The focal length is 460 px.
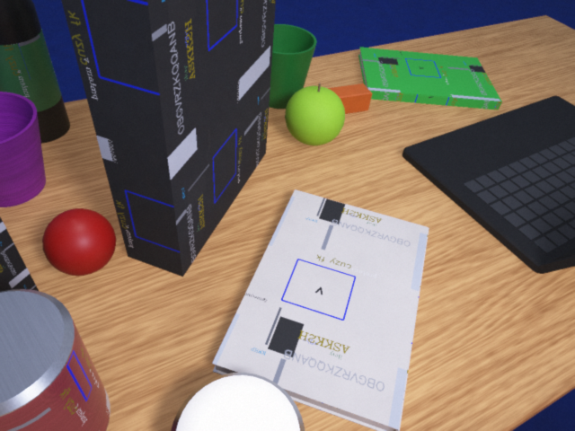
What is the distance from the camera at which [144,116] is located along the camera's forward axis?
0.958 feet

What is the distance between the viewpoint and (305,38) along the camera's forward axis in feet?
1.931

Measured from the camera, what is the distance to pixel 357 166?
53.5 centimetres

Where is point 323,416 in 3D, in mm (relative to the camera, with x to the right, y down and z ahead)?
(26, 145, 333)

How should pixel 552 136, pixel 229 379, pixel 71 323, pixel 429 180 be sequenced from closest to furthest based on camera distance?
pixel 71 323 < pixel 229 379 < pixel 429 180 < pixel 552 136

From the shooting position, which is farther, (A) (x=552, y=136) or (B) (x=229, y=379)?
(A) (x=552, y=136)

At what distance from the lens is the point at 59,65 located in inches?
73.69

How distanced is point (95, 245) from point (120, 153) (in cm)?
9.0

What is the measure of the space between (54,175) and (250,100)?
0.741 feet

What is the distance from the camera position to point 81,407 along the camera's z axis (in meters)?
0.264

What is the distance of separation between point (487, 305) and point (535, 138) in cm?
28.4

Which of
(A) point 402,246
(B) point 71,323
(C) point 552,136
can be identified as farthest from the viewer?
(C) point 552,136

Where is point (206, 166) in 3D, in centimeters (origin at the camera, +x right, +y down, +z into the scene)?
(-6.7, -4.0, 37.8)

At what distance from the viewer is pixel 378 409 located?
0.326 meters

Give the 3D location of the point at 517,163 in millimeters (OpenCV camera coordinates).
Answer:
(272, -61, 544)

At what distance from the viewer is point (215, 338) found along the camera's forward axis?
14.48 inches

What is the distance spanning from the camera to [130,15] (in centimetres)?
24.6

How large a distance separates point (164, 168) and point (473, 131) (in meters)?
0.424

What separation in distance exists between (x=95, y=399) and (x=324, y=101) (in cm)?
36.8

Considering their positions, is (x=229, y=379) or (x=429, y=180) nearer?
(x=229, y=379)

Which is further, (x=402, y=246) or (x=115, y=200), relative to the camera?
(x=402, y=246)

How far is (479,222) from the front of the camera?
0.482 meters

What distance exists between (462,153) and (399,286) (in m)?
0.231
